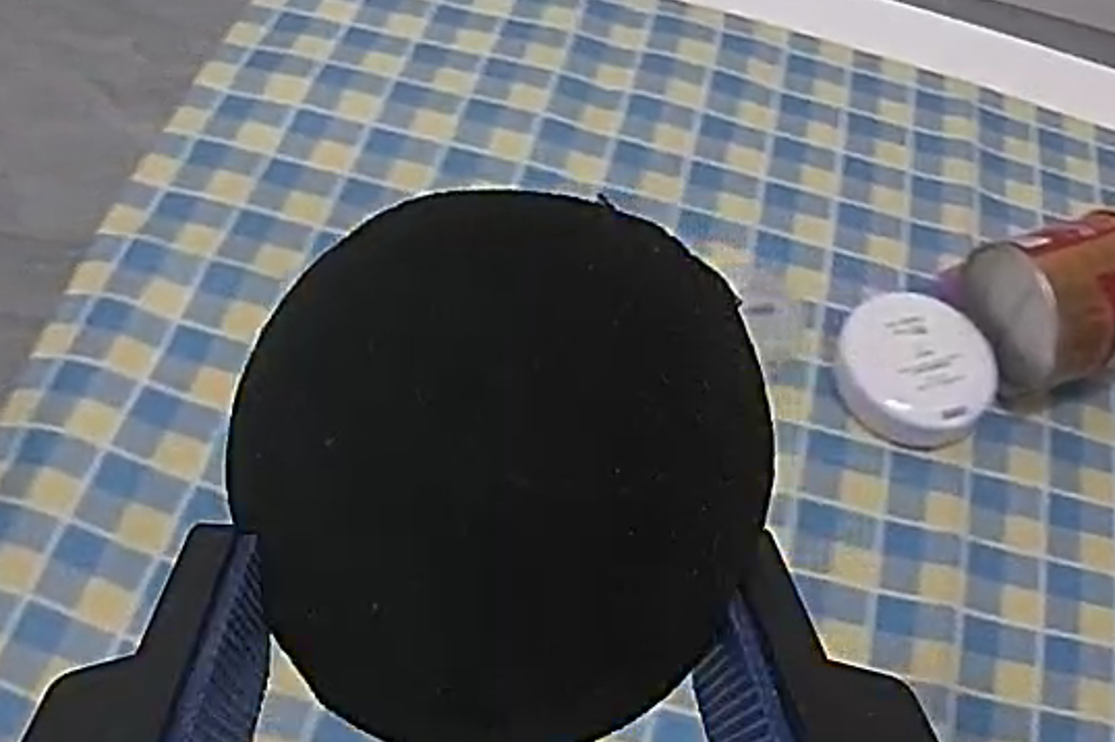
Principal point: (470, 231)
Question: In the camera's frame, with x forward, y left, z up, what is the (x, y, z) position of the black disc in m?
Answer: (0.116, -0.002, -0.019)

